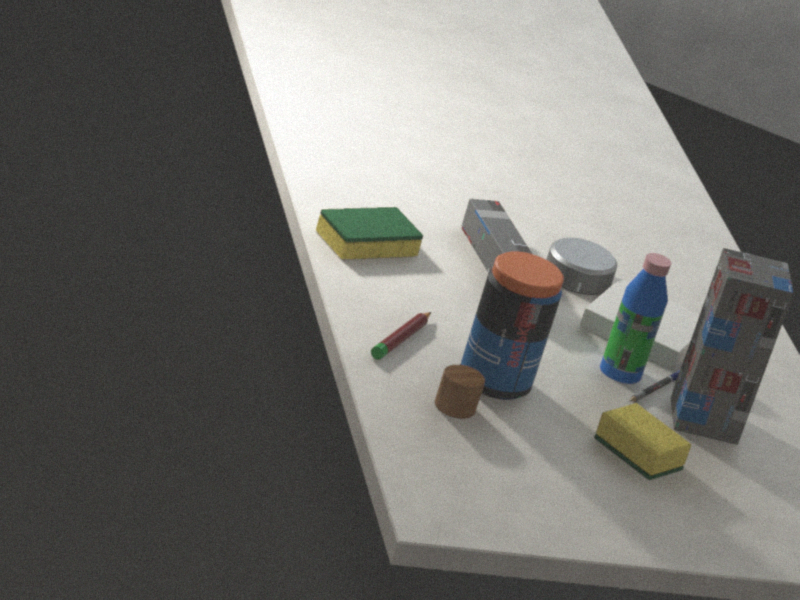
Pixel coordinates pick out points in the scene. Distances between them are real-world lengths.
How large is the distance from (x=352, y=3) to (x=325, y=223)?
29.06 inches

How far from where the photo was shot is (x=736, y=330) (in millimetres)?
3075

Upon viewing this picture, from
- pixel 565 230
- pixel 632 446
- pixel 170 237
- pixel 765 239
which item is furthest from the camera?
pixel 765 239

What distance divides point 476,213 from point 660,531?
60.2 cm

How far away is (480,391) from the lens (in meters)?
3.034

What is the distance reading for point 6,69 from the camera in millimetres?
5401

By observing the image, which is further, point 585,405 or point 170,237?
point 170,237

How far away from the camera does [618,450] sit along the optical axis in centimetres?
305.3

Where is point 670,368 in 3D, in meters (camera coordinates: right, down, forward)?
(0.315, 0.080, 3.260)

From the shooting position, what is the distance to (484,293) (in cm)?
306.6

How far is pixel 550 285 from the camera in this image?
3039 mm

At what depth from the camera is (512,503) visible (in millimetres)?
2916

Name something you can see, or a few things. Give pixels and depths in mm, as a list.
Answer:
- pen [654, 387]: 3198 mm
- sponge [642, 441]: 3026 mm

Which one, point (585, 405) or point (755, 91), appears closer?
point (585, 405)

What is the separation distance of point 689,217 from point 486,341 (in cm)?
65.3

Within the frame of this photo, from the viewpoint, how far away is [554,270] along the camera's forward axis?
3073 millimetres

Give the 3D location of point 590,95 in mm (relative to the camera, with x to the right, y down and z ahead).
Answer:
(266, -285, 3904)

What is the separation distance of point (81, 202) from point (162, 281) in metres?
0.277
